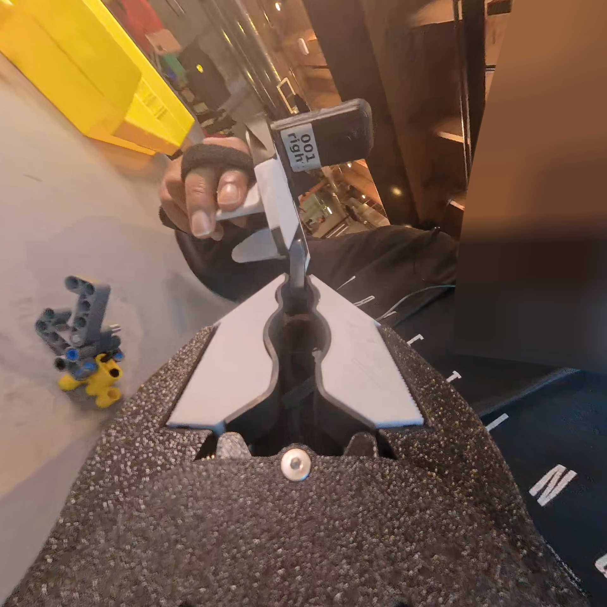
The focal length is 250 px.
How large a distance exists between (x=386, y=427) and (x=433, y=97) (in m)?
4.78

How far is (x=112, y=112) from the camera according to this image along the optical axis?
0.29 meters

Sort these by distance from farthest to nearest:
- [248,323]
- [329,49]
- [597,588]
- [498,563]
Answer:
[329,49] > [597,588] > [248,323] > [498,563]

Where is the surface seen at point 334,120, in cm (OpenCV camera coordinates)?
(2.6, -15.6, 21.7)

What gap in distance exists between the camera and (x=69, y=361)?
11.9 cm

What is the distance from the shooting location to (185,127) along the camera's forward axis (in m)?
0.46

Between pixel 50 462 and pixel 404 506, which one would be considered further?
pixel 50 462

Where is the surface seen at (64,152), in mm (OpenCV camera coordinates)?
(-231, -146, 245)

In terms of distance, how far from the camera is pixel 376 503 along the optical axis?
0.153 feet

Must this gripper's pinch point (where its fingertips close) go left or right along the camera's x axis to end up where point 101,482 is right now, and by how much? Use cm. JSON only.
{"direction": "left", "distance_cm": 4.2}

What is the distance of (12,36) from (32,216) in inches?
10.15

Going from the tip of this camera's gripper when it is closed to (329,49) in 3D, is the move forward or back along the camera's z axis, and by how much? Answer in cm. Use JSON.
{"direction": "forward", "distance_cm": 293.2}

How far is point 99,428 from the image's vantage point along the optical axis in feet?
0.40

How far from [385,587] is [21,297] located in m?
0.19

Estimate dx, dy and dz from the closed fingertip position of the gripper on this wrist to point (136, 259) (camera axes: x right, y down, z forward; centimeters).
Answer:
(-15.3, -2.6, 8.1)

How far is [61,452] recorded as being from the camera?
0.11 metres

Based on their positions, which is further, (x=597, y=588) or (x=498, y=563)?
(x=597, y=588)

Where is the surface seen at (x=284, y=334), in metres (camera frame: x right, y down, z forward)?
(-0.025, 0.040, 0.331)

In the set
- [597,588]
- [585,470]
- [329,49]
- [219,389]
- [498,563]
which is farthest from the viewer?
[329,49]

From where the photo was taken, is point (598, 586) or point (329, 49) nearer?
point (598, 586)

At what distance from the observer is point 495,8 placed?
80.17 inches

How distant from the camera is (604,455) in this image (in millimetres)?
169

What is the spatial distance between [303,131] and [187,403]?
0.794ft

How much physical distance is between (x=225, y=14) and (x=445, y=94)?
4112mm

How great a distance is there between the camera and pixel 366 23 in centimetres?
293.8

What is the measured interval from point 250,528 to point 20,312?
159 millimetres

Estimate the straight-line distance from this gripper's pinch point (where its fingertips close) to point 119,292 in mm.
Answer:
142
